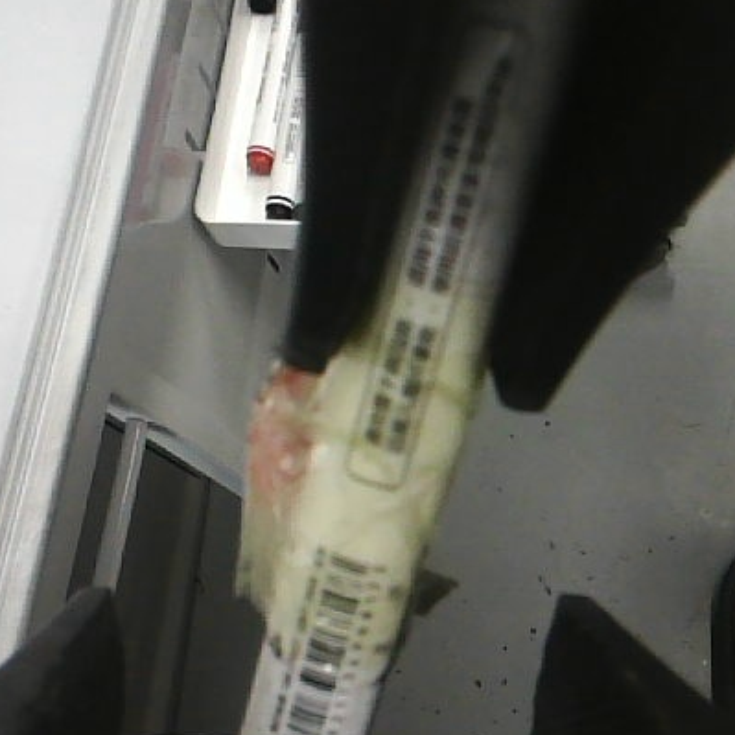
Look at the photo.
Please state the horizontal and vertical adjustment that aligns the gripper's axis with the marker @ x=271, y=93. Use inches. Left 1.0 inches, then up 2.1 inches
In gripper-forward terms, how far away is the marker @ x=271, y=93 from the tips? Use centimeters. 40.9 centimeters
